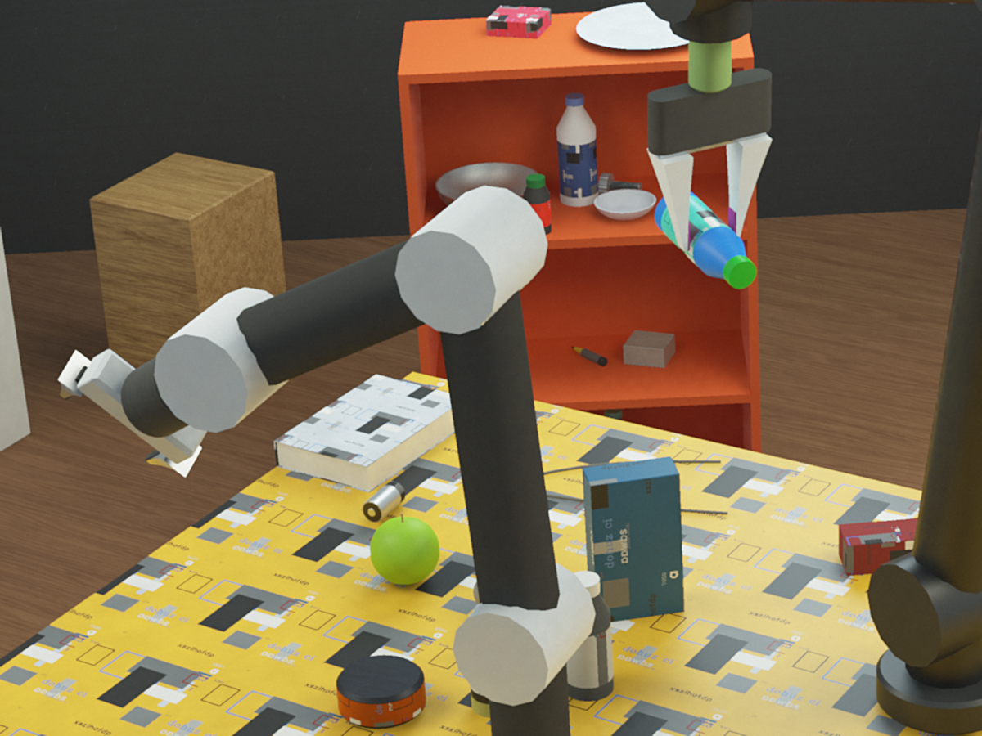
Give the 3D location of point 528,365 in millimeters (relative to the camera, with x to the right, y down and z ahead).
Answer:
(31, -2, 2327)

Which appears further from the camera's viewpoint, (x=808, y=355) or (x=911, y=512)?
(x=808, y=355)

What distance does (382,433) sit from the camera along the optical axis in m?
3.143

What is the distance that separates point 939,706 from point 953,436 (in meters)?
0.277

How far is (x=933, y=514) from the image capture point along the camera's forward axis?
251.7 cm

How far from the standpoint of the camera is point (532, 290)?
4.771 meters

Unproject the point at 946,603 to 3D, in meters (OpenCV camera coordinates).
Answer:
(0.413, 0.214, 2.535)

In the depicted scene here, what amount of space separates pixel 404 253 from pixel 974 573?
643mm

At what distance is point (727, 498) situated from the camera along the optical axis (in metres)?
3.028

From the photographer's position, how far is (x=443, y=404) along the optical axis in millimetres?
3201

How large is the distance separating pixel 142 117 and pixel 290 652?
3.291 metres

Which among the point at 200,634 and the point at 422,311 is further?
the point at 200,634

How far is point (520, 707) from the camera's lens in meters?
2.427

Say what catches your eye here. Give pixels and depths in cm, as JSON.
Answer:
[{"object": "book", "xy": [367, 433], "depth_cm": 314.5}, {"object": "can", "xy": [380, 691], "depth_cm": 265.2}]

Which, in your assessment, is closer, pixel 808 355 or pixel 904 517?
pixel 904 517

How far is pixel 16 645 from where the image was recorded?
458.2cm

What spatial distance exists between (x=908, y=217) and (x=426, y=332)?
1.766 meters

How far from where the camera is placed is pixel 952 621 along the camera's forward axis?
2538 millimetres
